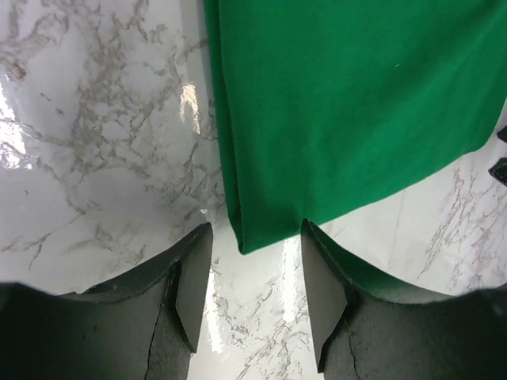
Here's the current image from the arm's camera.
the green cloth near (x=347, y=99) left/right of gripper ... right
